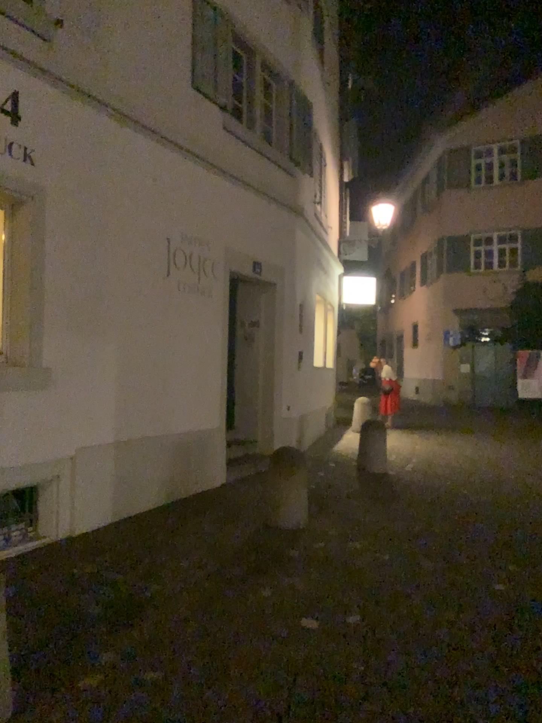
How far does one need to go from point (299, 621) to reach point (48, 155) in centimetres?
367

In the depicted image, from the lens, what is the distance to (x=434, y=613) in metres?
3.61

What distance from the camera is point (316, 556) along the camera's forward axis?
14.6ft

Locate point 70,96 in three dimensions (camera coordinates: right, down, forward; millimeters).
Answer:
(-1543, -1993, 4629)

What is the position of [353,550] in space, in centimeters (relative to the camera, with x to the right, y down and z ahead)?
(64, 152, 461)

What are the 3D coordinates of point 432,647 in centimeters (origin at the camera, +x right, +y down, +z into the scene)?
(87, 157, 320)

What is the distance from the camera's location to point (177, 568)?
13.6ft

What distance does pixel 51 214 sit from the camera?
14.9ft

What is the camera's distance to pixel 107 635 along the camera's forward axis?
3156 millimetres

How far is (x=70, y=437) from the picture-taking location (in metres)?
4.71

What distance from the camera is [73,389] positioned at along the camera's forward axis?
4719 millimetres

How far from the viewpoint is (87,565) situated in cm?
415

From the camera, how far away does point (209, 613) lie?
3.44m

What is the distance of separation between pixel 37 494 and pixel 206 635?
201cm

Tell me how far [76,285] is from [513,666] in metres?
3.90
